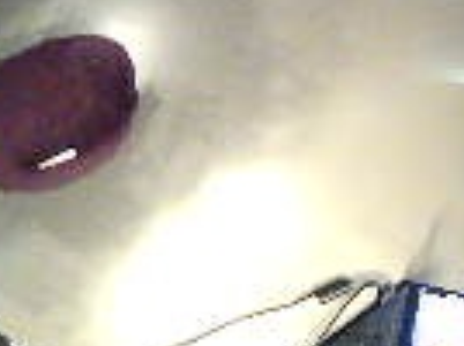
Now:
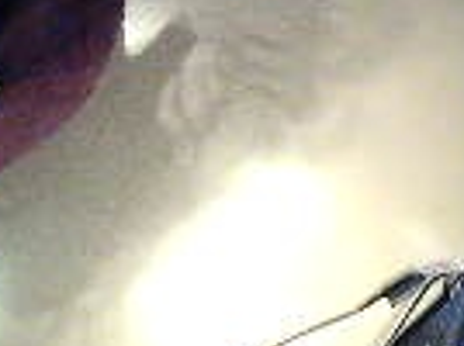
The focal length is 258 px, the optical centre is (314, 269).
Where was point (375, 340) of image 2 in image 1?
[309, 333]
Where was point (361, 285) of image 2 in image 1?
[297, 283]
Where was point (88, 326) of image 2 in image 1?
[91, 292]
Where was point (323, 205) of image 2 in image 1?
[261, 221]
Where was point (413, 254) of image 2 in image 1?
[351, 262]
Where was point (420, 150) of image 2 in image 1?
[346, 182]
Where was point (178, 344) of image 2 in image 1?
[151, 312]
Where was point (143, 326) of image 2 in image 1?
[129, 296]
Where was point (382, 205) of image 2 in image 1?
[311, 223]
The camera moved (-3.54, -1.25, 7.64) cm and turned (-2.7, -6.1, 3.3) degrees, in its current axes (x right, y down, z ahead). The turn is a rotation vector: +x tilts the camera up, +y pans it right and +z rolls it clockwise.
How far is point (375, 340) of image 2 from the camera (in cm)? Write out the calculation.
Match in image 1: (309, 333)
Lens distortion: small
With the camera's turn undone = (309, 333) rotated by (2.7, 6.1, -3.3) degrees = (340, 320)
Parallax in x = 340 - 375 = -35 px
Pixels from centre = 340 - 314 = 26 px
Depth = (focal length * move right - pixels from centre * move ahead) / parallax = (258 * (-3.54) - 26 * 7.64) / (-35) = (-913.32 - 198.64) / (-35) = -1111.96 / (-35) = 31.8 cm
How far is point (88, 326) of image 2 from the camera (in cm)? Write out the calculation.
Match in image 1: (91, 292)
Lens distortion: too large to triangulate
Depth by eye: about 11.5 cm
